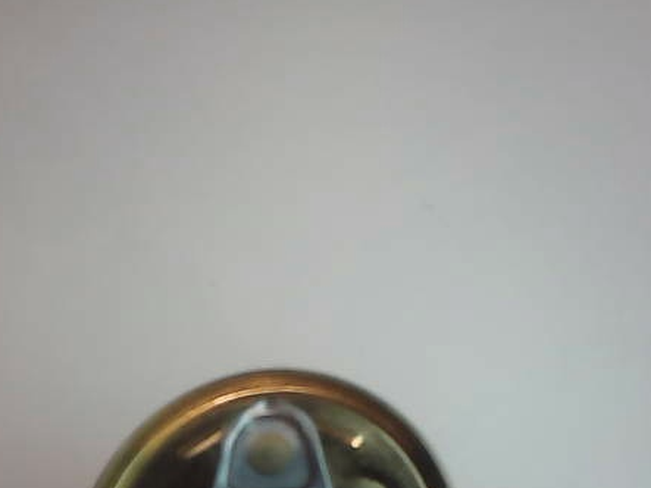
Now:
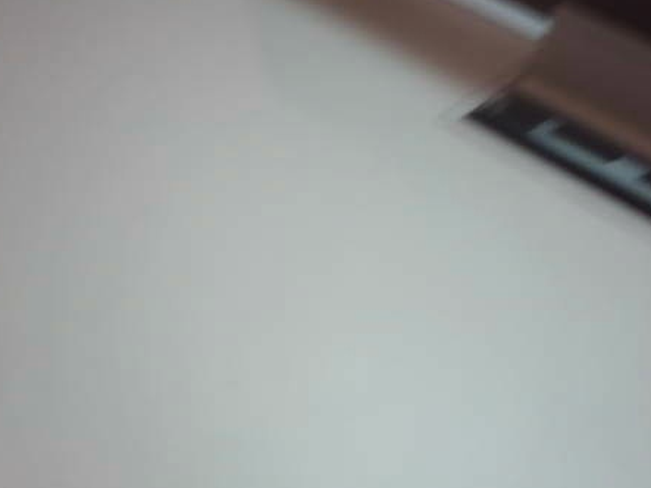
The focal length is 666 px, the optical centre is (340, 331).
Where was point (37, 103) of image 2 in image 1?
out of view
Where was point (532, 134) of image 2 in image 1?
out of view
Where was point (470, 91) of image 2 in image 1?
out of view
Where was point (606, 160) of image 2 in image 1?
out of view
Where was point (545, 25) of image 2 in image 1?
out of view
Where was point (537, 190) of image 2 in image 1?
out of view
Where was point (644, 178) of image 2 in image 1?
out of view
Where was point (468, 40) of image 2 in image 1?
out of view
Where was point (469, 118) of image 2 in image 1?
out of view
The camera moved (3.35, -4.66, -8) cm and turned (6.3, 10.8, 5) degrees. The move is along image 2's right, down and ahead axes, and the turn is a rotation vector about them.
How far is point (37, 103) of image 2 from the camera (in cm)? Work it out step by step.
In image 1: out of view, so can't triangulate
Depth by eye ≈ 45.0 cm
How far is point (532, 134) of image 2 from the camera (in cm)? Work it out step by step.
In image 1: out of view, so can't triangulate
Depth by eye ≈ 47.8 cm
